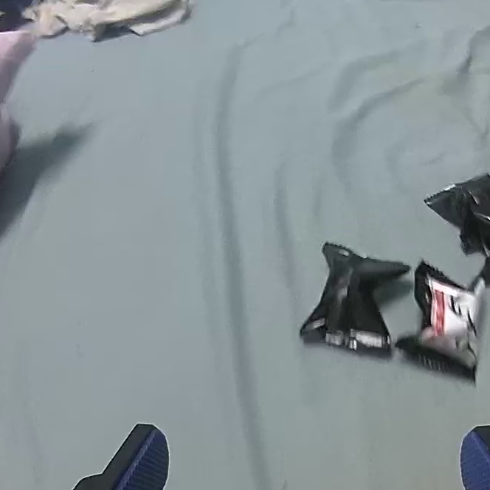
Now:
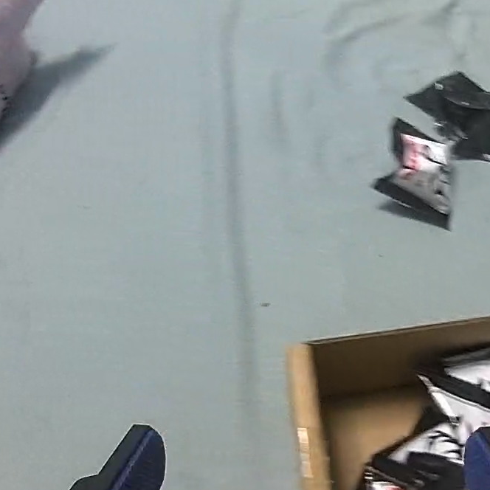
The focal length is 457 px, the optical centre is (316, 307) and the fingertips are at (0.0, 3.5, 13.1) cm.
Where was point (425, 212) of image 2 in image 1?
[451, 368]
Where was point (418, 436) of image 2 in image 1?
out of view
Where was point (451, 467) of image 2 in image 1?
out of view
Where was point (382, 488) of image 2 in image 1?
out of view
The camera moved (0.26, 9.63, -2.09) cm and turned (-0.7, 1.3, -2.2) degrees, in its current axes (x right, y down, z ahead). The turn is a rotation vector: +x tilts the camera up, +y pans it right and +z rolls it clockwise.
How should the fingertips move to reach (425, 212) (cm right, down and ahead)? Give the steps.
Match in image 1: (451, 368)
Lens distortion: small
Corrected for the turn = (451, 368) rotated by (0.7, -1.3, 2.2) degrees = (437, 367)
Shift in y = 367 - 212 = 155 px
Pixels from centre = 367 - 307 = 60 px
Depth = (focal length * move down - pixels from centre * move ahead) / shift = (457 * 9.63 - 60 * (-2.09)) / 155 = (4400.91 - (-125.4)) / 155 = 4526.31 / 155 = 29.2 cm
Right of the camera ~ 7.2 cm
Down from the camera ~ -6.3 cm
Offset = (right, down, depth) - fingertips = (7.2, -6.3, 29.2) - (0.0, 3.5, 13.1) = (7.2, -9.8, 16.1) cm
If I closed now, would that point be between the fingertips? no
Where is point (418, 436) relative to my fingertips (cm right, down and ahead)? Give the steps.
Match in image 1: out of view, so can't triangulate
Estimated depth ~ 19.9 cm
Right of the camera ~ 4.7 cm
Down from the camera ~ 5.9 cm
Offset = (right, down, depth) - fingertips = (4.7, 5.9, 19.9) - (0.0, 3.5, 13.1) = (4.7, 2.4, 6.8) cm
If I closed now, would that point be between the fingertips? no
